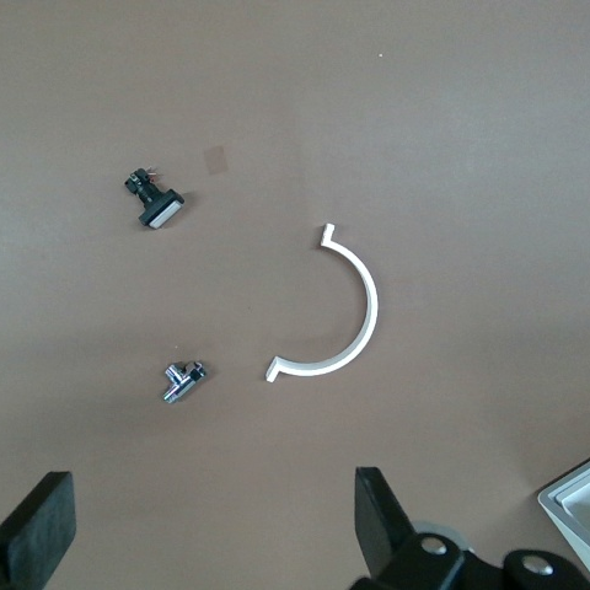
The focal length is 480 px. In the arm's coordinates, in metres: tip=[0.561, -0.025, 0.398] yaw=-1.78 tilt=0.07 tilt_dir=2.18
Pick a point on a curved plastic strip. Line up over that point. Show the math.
Curved plastic strip: pixel (280, 365)
Where the gripper would land: (256, 304)
Offset right in the image ≈ 0.028 m
Offset up in the image ≈ -0.070 m
Image right, in the arm's axes = (cos(yaw), sin(yaw)) = (cos(-1.78), sin(-1.78)) = (-0.208, -0.978)
Image up, in the arm's axes = (-sin(yaw), cos(yaw)) = (0.978, -0.208)
Move = offset right × image right + offset up × image up = 0.028 × (-0.208, -0.978) + (-0.070) × (0.978, -0.208) = (-0.074, -0.013) m
Target = tip + move = (0.561, -0.025) + (-0.074, -0.013) = (0.487, -0.038) m
Length of the move = √((-0.074)² + (-0.013)²) = 0.075 m
Lined up already (within 0.02 m)? 0.075 ≥ 0.02, so no
